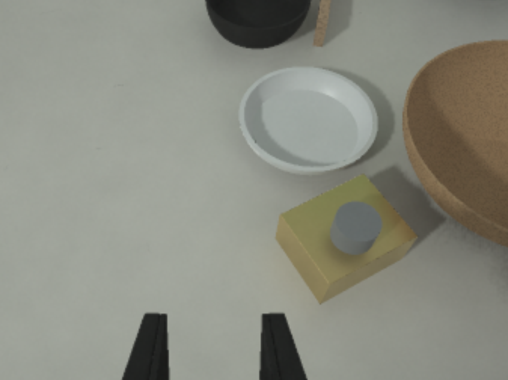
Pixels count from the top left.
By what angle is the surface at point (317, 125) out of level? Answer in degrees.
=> 0
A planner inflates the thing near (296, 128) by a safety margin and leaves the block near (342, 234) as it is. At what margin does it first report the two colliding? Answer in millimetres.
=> 16
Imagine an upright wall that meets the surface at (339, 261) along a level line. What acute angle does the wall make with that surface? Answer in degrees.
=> 89
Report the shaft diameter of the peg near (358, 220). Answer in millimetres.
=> 26
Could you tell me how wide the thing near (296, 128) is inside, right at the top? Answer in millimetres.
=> 92
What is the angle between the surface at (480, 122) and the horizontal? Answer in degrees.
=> 43
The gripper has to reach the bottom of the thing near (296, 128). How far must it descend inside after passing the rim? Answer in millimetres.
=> 14
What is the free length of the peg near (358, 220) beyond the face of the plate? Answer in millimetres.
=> 16
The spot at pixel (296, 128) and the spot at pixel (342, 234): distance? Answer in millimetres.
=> 120
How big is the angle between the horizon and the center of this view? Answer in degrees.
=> 57
